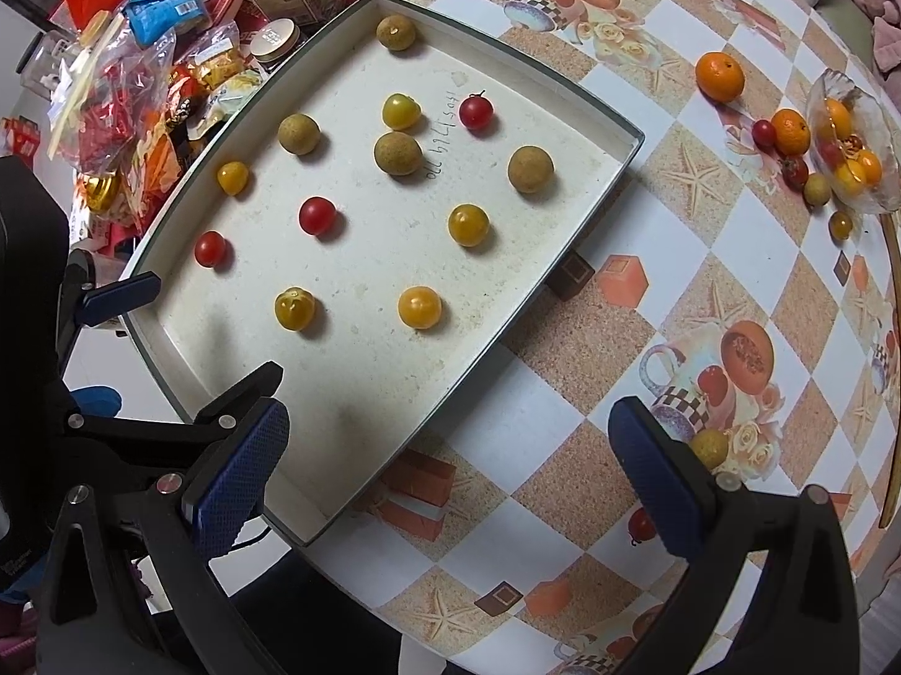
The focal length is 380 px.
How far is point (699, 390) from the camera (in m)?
0.186
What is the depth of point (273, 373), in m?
0.157
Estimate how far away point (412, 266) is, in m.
0.207
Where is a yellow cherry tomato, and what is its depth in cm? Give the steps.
Location: (420, 307)
Endpoints: (397, 307), (441, 307)
Span in pixels = 441 - 397 = 44 px
Real span ≈ 2.2 cm
Depth = focal length · real span / span in pixels = 380 · 2.2 / 44 = 19.0 cm
